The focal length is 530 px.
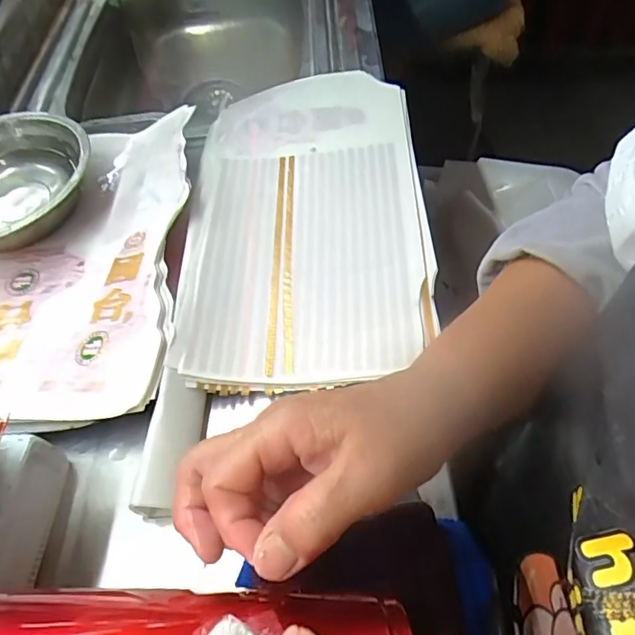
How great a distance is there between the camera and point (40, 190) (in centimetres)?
52.3

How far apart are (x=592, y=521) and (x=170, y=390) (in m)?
0.26

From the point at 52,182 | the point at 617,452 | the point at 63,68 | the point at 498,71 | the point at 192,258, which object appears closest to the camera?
the point at 617,452

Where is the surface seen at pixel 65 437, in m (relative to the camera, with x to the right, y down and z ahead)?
(-0.172, 0.082, 0.363)

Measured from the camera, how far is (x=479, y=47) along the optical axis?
43.95 inches

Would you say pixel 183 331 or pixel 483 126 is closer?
pixel 183 331

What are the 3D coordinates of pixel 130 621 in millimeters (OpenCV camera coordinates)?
(-72, 118, 206)

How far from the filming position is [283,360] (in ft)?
1.26

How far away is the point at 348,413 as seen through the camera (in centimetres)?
21.6

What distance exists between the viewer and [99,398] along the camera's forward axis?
1.171 ft

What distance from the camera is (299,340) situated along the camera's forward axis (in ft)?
1.28

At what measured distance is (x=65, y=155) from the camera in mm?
524

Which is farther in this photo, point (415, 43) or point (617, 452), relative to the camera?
point (415, 43)

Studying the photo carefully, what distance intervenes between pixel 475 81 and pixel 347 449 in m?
1.14

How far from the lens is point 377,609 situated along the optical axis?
0.725 ft

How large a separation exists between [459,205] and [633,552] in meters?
0.95

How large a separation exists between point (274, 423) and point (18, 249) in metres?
0.38

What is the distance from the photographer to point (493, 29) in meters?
1.09

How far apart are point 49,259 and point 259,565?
1.224ft

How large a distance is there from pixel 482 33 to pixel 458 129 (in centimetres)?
20.7

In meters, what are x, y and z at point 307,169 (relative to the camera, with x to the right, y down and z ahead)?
(-0.009, -0.136, 0.491)

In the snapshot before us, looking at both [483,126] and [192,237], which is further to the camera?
[483,126]

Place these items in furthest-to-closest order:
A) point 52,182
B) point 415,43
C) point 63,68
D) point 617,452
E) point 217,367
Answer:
point 415,43 > point 63,68 > point 52,182 > point 217,367 > point 617,452
